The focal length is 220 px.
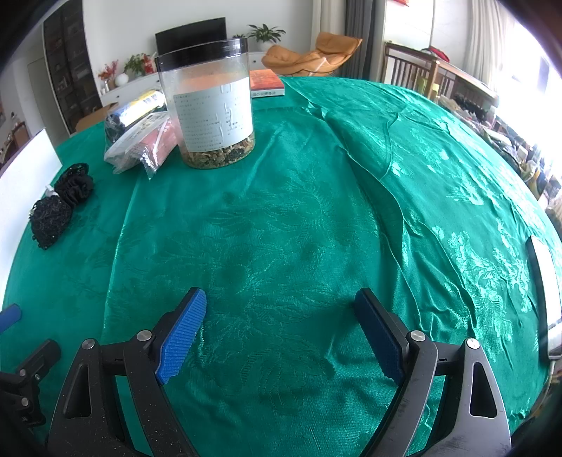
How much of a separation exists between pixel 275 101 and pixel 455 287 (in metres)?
0.35

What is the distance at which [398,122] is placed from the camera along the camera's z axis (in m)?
0.28

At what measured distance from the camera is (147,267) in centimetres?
13.1

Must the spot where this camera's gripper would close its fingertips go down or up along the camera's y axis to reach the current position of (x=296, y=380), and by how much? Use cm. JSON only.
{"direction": "down", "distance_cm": 3.7}

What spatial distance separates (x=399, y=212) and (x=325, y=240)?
0.06 metres

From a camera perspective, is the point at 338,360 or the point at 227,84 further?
the point at 227,84

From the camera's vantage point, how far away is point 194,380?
8.9cm

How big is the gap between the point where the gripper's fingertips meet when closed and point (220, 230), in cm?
6.0

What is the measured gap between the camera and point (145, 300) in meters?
0.12

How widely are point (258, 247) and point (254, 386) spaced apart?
85 millimetres

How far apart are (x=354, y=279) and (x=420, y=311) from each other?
49 millimetres

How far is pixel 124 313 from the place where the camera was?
110 mm

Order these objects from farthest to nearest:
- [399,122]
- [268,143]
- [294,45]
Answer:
[294,45] → [399,122] → [268,143]

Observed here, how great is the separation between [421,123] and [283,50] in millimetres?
1997

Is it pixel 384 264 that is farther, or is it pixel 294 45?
pixel 294 45

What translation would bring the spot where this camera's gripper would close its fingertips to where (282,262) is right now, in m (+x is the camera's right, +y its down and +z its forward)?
(0.002, -0.018, 0.005)

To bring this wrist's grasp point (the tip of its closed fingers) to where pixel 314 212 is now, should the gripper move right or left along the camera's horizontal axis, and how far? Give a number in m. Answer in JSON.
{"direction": "right", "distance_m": 0.026}

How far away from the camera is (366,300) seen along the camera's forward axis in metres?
0.10

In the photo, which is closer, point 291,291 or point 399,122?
point 291,291

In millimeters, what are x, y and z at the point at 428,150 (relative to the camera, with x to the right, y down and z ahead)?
(207, -113, 229)

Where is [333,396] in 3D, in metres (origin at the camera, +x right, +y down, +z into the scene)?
(0.028, 0.082, 0.084)

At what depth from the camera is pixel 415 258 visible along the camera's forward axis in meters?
0.13

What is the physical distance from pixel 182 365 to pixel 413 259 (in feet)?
0.53

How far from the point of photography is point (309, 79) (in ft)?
1.38

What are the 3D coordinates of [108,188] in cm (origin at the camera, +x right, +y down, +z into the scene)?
(-19.4, -5.0, 19.0)

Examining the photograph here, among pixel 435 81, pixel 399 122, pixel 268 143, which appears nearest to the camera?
pixel 268 143

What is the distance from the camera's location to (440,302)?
108 millimetres
